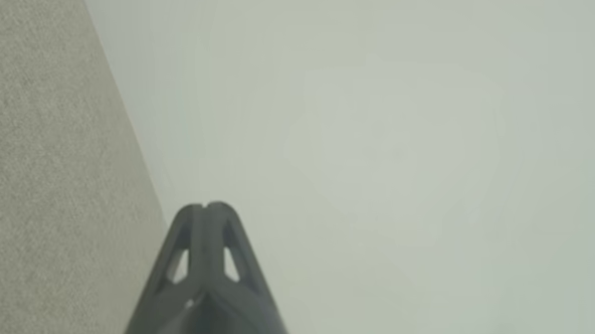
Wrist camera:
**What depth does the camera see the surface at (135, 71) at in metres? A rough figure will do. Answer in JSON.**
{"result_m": 0.59}

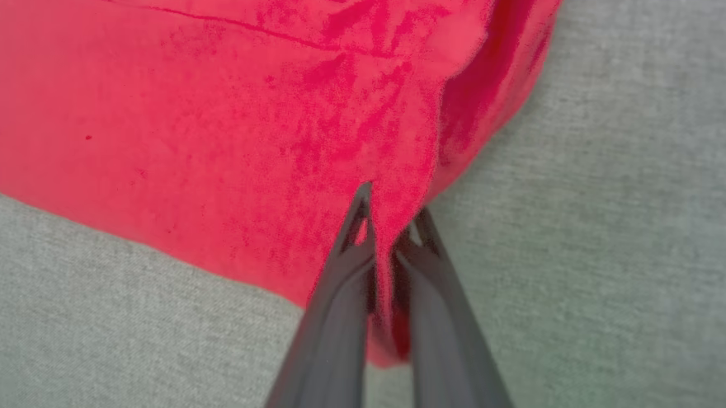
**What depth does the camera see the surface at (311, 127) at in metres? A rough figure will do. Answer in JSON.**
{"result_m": 0.12}

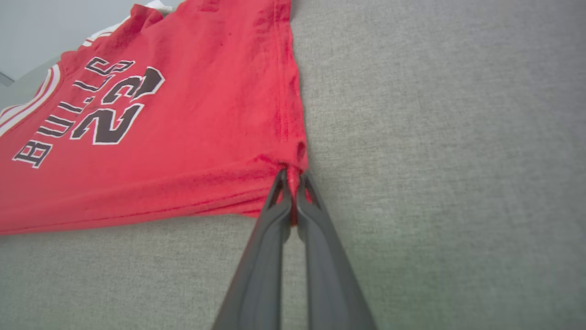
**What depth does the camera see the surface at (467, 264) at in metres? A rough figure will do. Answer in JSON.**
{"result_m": 0.10}

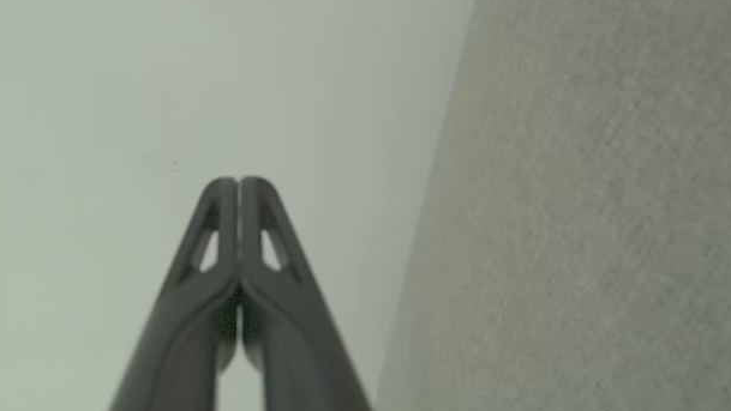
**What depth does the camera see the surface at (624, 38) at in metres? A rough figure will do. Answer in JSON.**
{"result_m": 0.23}

